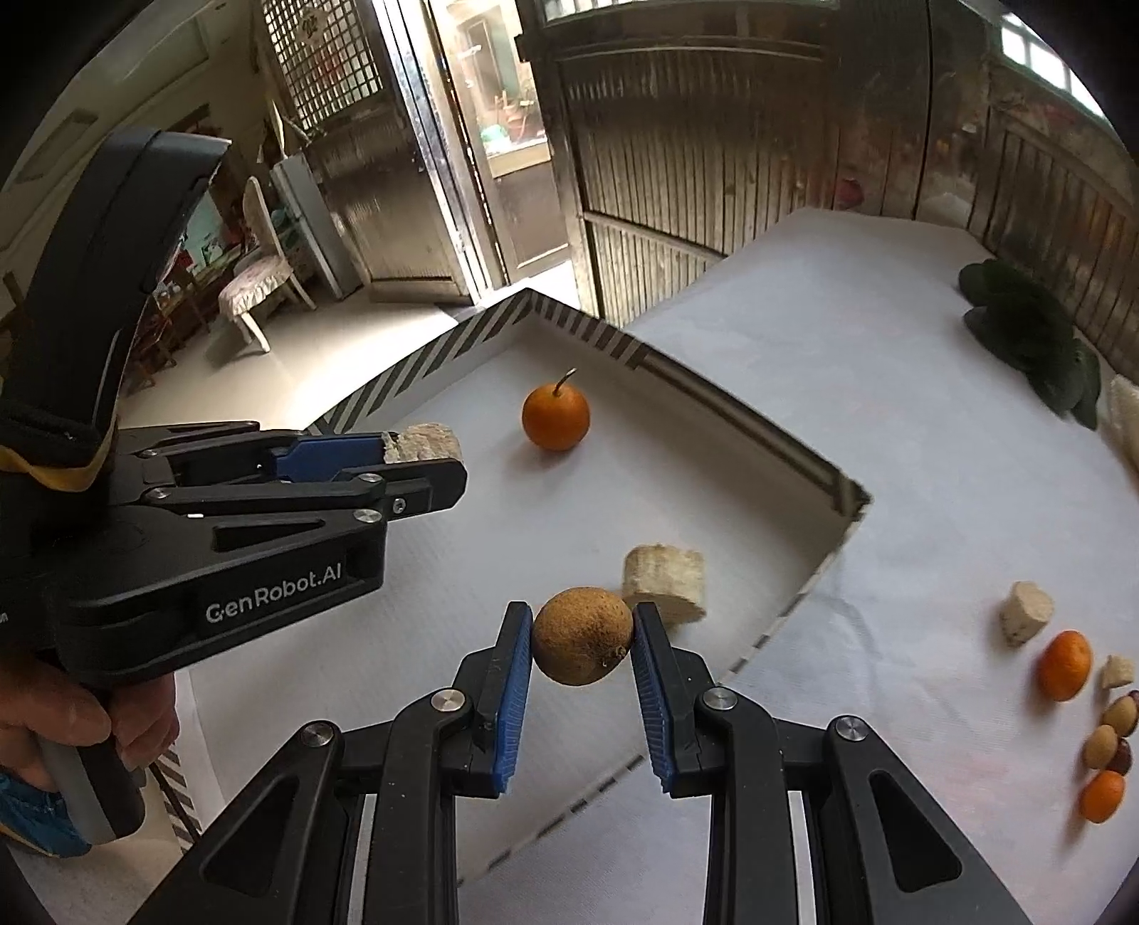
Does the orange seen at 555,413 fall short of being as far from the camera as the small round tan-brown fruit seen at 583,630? no
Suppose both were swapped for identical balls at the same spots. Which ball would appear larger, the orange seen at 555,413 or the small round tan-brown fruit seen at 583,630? the small round tan-brown fruit
